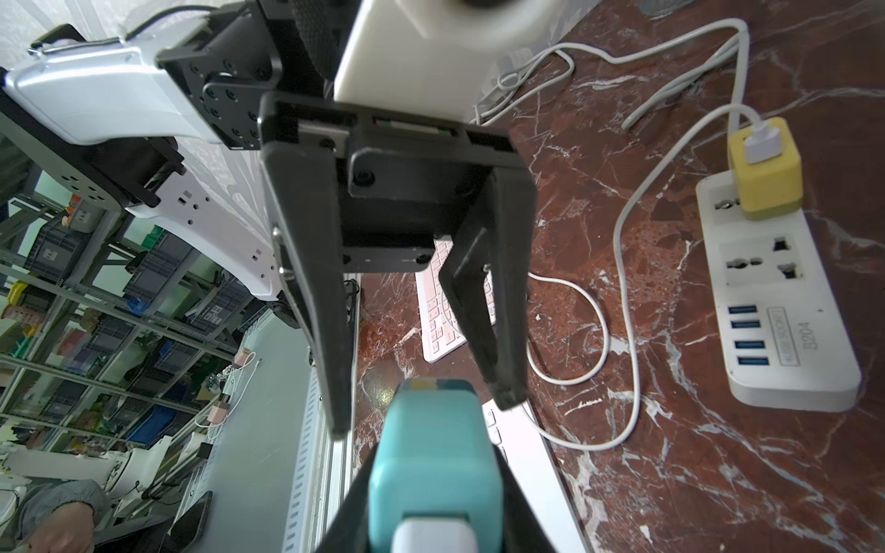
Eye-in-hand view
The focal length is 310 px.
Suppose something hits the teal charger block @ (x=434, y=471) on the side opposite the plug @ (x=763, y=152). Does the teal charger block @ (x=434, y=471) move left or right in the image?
right
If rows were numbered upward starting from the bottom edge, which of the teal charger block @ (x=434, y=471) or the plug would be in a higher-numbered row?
the plug
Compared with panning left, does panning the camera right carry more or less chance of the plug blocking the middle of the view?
more
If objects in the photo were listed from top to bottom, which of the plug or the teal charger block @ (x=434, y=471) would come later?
the teal charger block
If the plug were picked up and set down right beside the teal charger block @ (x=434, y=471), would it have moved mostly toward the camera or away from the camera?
toward the camera
